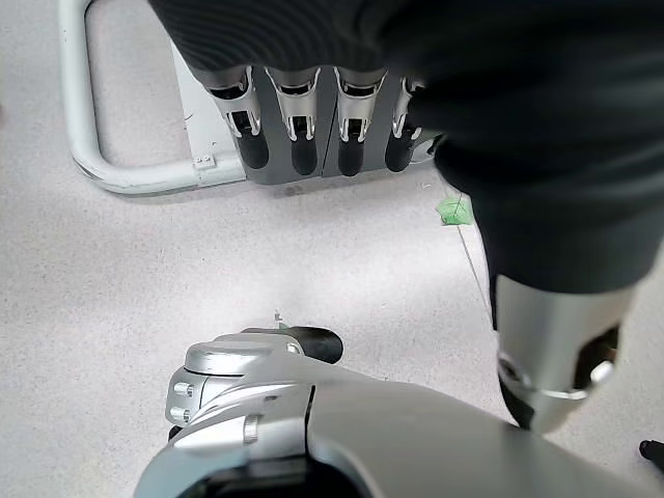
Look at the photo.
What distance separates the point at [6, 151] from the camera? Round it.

Its depth is about 55cm.

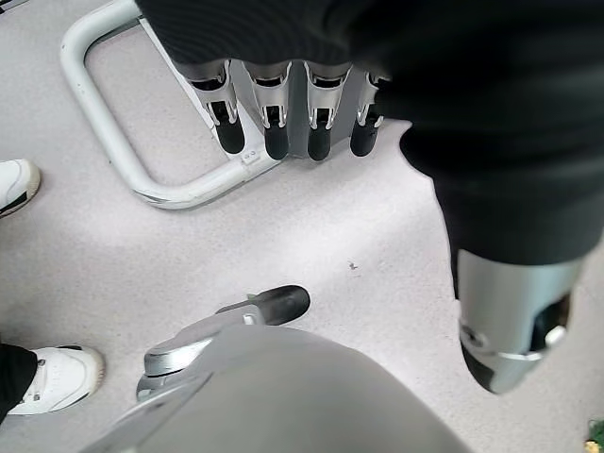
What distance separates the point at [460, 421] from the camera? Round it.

Its depth is about 51cm.

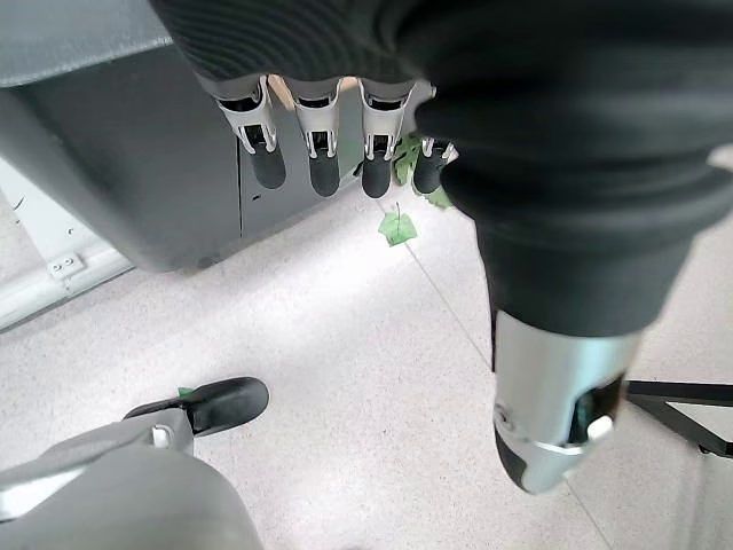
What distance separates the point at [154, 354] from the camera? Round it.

Its depth is about 48cm.

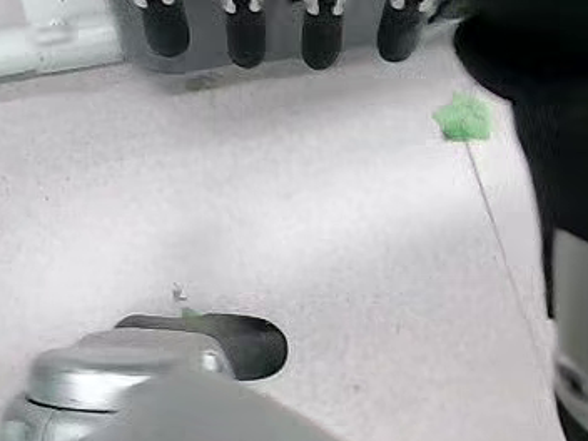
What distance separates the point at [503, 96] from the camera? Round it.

Its depth is about 7cm.

